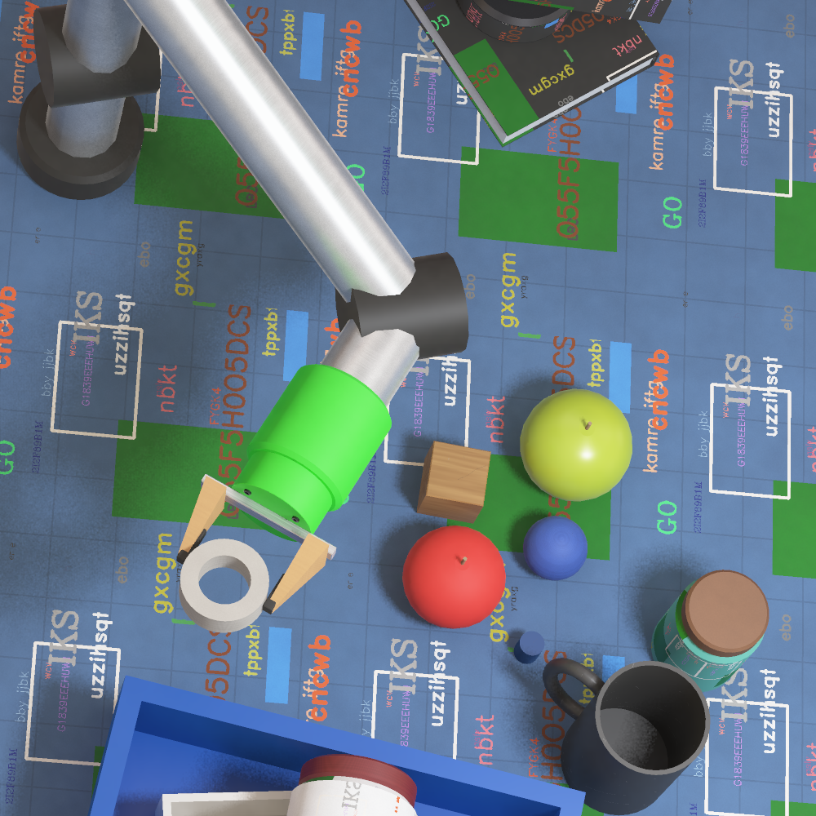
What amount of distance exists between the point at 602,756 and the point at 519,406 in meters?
0.283

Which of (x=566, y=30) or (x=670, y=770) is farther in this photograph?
(x=566, y=30)

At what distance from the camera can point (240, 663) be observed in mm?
2424

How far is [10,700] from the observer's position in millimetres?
2391

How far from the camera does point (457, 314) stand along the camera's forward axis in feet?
7.615

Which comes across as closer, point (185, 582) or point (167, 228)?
point (185, 582)

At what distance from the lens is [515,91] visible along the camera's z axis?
8.434 feet

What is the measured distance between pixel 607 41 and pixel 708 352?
23.2 centimetres

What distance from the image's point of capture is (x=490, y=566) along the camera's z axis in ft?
7.916

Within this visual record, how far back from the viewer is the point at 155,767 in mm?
2389

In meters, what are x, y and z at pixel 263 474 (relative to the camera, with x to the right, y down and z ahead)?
(-0.088, 0.040, 2.260)

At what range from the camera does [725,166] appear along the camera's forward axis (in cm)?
260.0

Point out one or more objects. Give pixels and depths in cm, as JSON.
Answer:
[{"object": "mug", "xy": [629, 732], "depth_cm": 244.7}]

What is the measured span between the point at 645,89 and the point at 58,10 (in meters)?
0.461

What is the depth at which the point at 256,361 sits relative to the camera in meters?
2.496

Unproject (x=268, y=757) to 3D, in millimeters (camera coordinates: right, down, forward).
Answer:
(-89, 224, 2386)

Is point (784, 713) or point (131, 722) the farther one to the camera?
point (784, 713)

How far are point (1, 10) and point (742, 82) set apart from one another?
0.522 meters
